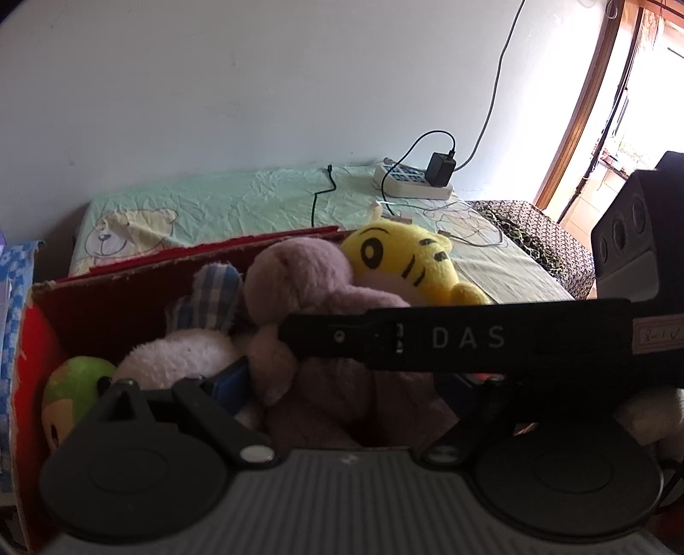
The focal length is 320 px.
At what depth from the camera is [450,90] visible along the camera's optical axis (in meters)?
0.670

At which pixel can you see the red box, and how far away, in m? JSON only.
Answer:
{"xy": [107, 294], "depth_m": 0.159}

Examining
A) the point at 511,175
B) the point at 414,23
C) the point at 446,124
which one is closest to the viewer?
the point at 414,23

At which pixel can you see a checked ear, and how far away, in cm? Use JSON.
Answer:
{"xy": [216, 299], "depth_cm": 15.4}

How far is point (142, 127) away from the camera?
394 mm

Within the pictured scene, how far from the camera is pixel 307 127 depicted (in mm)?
572

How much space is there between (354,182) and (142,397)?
1.970 feet

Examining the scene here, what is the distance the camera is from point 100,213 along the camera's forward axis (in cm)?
38.1

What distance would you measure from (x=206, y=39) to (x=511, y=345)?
0.559 metres

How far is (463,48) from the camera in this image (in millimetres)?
586

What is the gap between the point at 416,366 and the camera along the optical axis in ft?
0.292

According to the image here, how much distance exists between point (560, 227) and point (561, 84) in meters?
0.613

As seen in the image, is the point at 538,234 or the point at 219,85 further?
the point at 538,234

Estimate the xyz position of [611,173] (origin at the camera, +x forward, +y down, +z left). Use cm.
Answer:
(173.9, -86.0, -200.2)

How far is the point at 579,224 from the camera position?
2.216 m

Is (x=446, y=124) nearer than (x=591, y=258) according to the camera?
Yes

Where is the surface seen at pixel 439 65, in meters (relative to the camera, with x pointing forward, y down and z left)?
(0.600, -0.515, -0.204)

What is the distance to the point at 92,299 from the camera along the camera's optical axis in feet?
0.506

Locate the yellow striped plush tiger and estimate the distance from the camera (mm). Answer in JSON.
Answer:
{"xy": [402, 260], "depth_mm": 181}

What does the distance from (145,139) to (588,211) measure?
2.926 m

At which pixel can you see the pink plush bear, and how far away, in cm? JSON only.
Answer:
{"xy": [308, 299], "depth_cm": 14.6}
